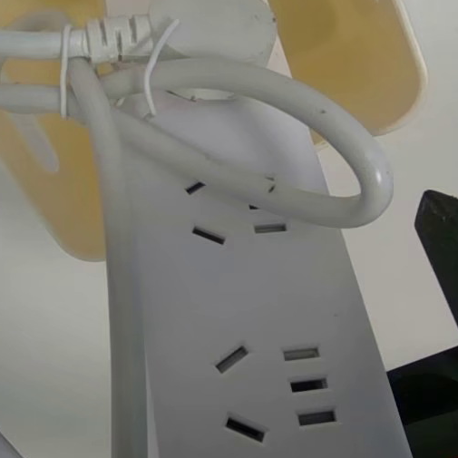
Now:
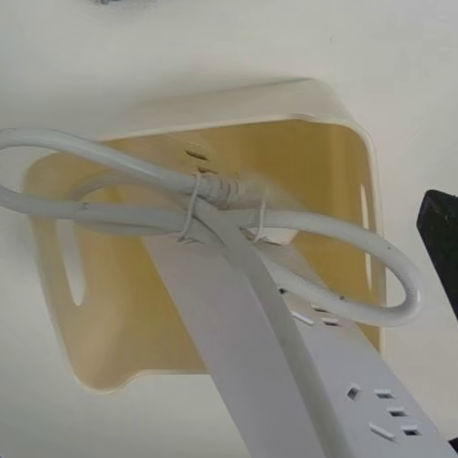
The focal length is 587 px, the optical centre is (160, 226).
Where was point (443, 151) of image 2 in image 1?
out of view
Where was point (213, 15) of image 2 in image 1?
out of view
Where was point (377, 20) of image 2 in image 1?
out of view
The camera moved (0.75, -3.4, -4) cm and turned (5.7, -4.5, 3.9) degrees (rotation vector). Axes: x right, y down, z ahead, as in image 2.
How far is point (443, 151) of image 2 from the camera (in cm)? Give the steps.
In image 1: out of view, so can't triangulate
Depth ≈ 29.4 cm
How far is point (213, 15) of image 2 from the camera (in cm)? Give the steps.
In image 1: out of view, so can't triangulate
Depth ≈ 29.8 cm
